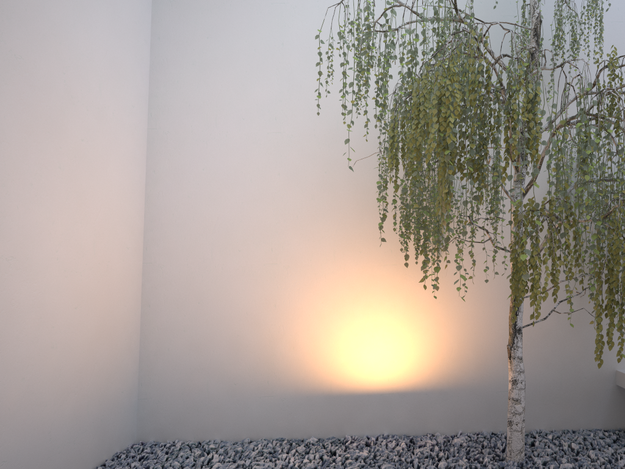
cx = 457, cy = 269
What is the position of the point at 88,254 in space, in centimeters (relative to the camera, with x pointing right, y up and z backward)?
(-198, 8, -276)

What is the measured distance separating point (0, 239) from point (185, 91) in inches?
63.5

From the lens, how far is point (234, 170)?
134 inches

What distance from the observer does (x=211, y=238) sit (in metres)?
3.38

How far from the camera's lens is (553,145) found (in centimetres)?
223

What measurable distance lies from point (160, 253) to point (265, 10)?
5.75 ft

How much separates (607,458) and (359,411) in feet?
5.27

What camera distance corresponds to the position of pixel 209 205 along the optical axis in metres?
3.38

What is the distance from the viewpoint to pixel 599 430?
3.60 meters

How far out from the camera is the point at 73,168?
262 centimetres

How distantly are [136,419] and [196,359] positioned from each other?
1.70 feet

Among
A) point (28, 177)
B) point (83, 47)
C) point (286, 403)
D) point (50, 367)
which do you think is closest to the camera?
point (28, 177)

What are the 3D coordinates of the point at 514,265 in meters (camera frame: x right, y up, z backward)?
(0.26, 0.02, -2.33)

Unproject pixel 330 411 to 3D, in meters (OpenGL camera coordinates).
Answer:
(-0.83, -0.95, -3.43)

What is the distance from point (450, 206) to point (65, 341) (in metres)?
2.09

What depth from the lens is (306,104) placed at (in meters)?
3.46

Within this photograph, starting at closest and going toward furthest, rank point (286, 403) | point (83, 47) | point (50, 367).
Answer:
point (50, 367) → point (83, 47) → point (286, 403)

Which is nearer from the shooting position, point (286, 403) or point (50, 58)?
point (50, 58)

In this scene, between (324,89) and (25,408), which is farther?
(324,89)

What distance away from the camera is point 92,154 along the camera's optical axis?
2773 millimetres

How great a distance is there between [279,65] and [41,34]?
4.35 feet

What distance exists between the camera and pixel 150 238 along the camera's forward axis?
3.34 metres

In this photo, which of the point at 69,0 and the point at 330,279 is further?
the point at 330,279
